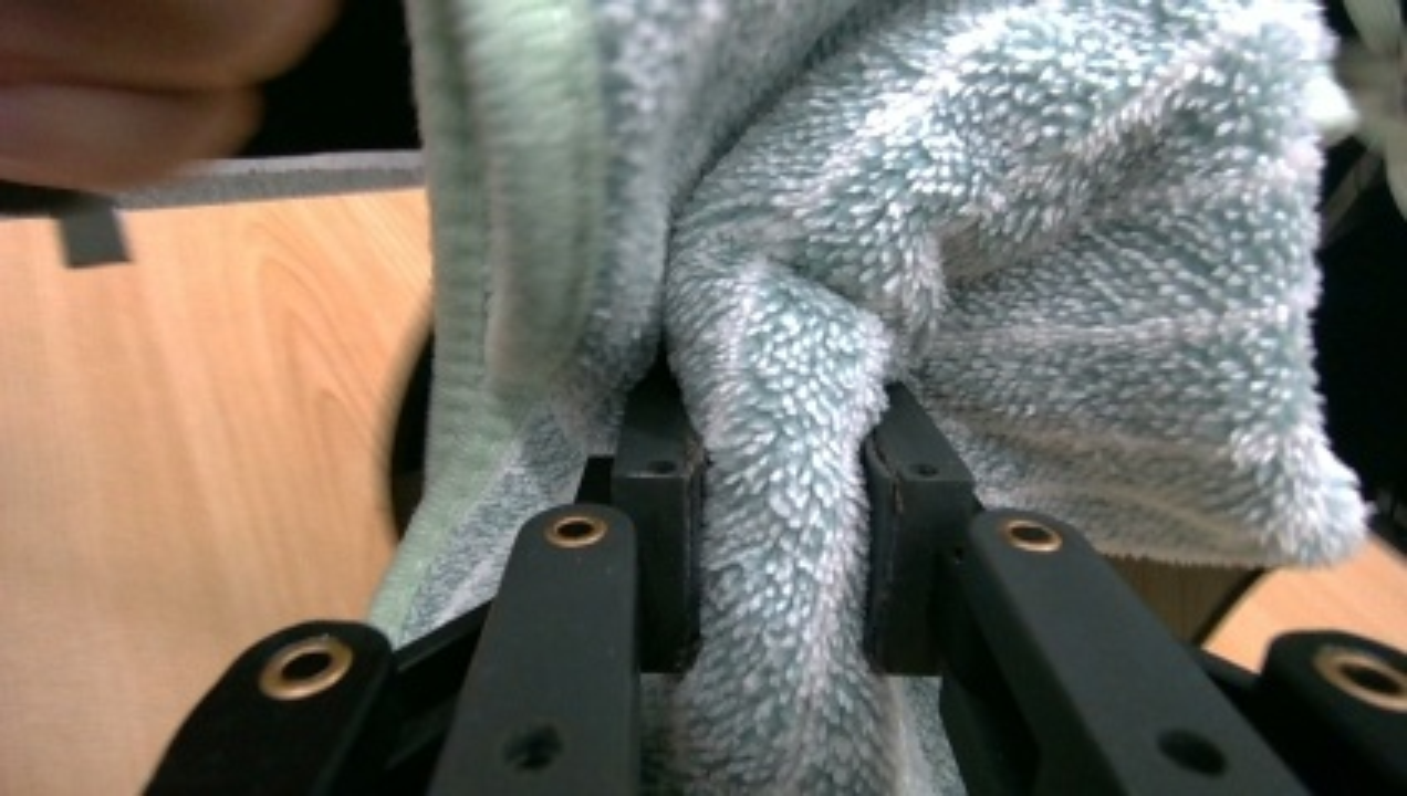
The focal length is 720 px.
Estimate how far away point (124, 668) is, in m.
0.194
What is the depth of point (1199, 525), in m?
0.088
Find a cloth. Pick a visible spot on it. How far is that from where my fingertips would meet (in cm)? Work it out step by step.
Where the fingertips would meet: pixel (759, 439), depth ≈ 11.2 cm
Cloth: pixel (927, 283), depth ≈ 8.6 cm
Forward = object depth − fingertip depth = 8.6 − 11.2 = -2.6 cm
Right of the fingertips ≈ 1.8 cm
Down from the fingertips ≈ -2.0 cm
Distance = √(forward² + right² + down²) = √((-2.6)² + 1.8² + (-2.0)²) = 3.7 cm
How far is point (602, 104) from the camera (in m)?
0.078
